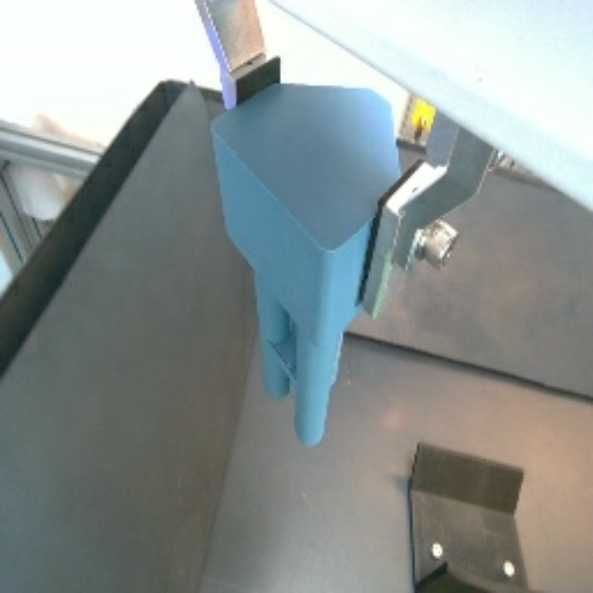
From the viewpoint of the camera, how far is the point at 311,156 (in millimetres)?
139

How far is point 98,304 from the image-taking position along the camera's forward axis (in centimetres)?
30.4

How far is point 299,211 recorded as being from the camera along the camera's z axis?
130 millimetres

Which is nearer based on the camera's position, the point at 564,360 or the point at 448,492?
the point at 448,492

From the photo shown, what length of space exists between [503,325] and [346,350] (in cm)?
21.5

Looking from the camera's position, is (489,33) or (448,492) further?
(448,492)

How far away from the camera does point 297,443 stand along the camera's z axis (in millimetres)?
418

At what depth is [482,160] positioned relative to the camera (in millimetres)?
92

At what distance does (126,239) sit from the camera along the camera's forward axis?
0.34 m

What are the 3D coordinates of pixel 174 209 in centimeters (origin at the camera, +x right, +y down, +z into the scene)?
(-12.7, -7.4, 40.0)

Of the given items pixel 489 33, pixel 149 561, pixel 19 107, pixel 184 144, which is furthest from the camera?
pixel 19 107

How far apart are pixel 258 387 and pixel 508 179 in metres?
0.35

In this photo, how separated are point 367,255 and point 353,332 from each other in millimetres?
366

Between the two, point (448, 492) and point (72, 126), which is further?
point (72, 126)

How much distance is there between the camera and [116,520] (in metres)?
0.28

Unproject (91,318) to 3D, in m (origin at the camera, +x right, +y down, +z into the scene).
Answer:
(-0.163, 0.012, 0.297)

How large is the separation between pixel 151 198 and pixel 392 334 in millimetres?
329

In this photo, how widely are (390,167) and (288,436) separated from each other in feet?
1.07

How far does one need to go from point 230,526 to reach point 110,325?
0.624 ft

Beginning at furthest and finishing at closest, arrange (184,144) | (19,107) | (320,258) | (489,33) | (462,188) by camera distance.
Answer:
(19,107) → (184,144) → (320,258) → (462,188) → (489,33)

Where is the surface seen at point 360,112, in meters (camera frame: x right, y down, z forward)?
(0.029, -0.058, 0.150)

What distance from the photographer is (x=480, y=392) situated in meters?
0.49

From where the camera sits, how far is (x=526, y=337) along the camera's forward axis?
0.48 meters
